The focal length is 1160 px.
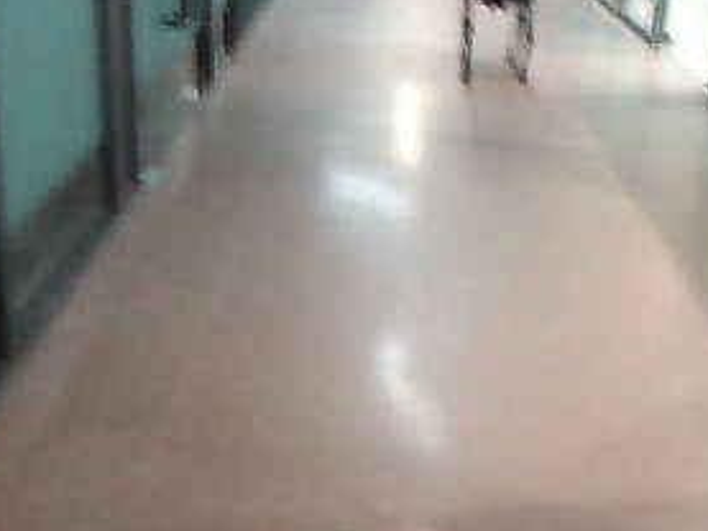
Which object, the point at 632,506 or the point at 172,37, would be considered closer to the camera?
the point at 632,506

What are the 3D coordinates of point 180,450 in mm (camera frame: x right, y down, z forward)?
(-308, 332, 2093)

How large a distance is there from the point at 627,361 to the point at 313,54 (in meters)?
3.19

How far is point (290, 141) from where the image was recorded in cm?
409.5

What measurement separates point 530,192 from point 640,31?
3.11 m

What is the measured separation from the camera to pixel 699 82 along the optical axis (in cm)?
549.3

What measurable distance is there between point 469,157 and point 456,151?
0.08m

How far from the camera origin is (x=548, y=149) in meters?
4.19

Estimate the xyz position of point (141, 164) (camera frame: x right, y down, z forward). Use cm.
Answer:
(-61.8, -29.3, 354.4)

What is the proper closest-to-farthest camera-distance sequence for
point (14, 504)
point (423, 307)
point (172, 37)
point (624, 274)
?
point (14, 504)
point (423, 307)
point (624, 274)
point (172, 37)

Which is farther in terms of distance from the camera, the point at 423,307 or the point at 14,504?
the point at 423,307

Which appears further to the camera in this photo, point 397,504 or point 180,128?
point 180,128

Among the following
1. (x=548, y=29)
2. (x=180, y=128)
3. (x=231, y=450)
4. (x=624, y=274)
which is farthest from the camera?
(x=548, y=29)

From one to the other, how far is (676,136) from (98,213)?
7.992ft

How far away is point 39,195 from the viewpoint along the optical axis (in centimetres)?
254.1

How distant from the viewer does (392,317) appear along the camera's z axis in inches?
106.50

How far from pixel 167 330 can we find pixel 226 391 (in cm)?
33.2

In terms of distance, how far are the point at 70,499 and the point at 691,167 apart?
2813mm

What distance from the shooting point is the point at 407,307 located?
2759 mm

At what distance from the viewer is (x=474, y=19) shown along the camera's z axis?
6.25 m

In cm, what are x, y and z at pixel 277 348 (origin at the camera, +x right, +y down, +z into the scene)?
(-16.5, 18.0, 252.6)

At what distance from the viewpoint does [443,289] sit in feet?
9.44

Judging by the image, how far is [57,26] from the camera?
2628 millimetres
